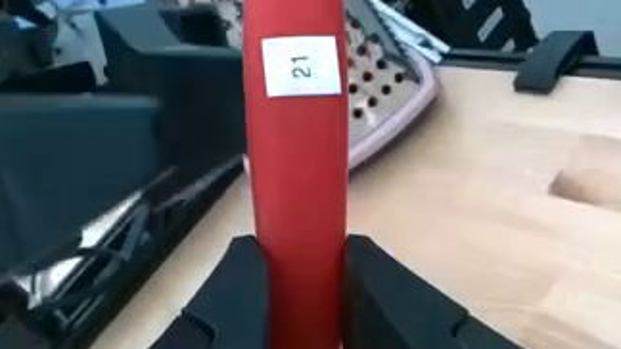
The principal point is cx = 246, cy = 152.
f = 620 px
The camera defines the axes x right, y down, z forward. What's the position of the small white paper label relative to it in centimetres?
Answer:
0.9, -1.5, 10.2
